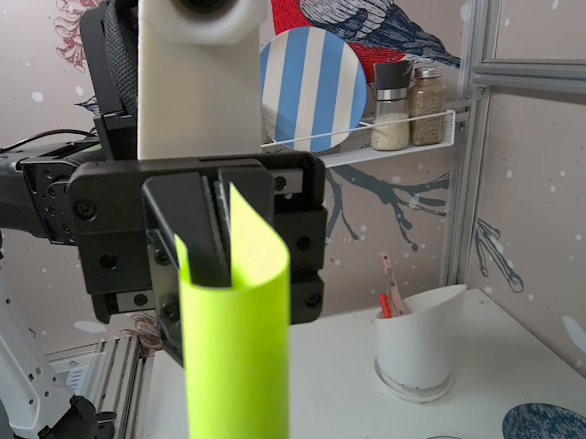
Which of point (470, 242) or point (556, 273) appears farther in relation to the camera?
point (470, 242)

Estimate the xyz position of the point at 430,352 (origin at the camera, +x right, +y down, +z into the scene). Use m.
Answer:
(0.195, 0.183, 0.566)

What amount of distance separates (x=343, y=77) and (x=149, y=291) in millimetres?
609

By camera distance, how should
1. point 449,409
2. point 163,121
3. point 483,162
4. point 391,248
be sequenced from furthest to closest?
point 391,248 → point 483,162 → point 449,409 → point 163,121

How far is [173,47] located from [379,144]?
595 mm

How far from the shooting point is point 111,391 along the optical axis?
0.638 m

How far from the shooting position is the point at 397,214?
842 mm

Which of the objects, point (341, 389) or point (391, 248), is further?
point (391, 248)

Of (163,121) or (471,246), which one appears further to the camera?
(471,246)

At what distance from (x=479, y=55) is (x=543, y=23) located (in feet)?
0.360

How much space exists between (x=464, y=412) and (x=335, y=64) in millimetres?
559

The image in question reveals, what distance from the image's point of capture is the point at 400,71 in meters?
0.647

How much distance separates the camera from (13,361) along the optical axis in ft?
1.248

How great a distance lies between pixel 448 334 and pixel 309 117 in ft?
1.275

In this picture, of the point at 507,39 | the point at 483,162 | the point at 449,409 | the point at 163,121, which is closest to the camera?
the point at 163,121

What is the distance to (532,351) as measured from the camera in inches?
27.08

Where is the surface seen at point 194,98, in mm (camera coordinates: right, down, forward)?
(-37, -41, 138)

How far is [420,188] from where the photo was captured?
2.737ft

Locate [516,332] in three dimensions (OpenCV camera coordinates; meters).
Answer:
(0.400, 0.195, 0.734)

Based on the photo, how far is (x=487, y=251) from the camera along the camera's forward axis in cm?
83.3

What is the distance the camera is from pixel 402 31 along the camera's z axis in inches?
28.40

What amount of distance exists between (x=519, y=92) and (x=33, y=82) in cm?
81.0

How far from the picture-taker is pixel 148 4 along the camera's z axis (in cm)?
11.2
